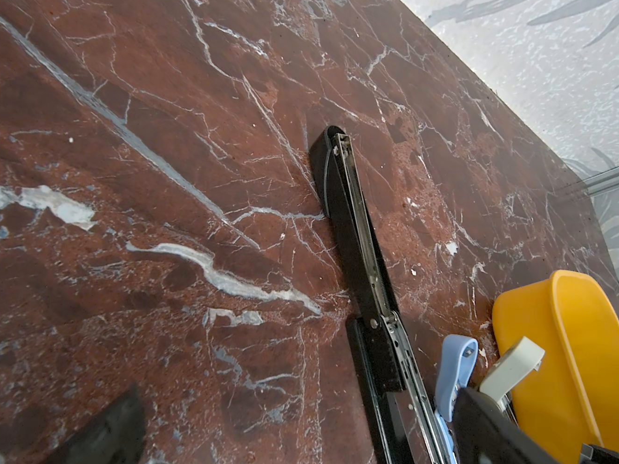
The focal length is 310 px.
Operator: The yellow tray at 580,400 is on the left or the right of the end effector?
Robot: Right
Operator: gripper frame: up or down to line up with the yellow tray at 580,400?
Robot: Down
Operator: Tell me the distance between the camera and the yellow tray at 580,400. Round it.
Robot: 25cm
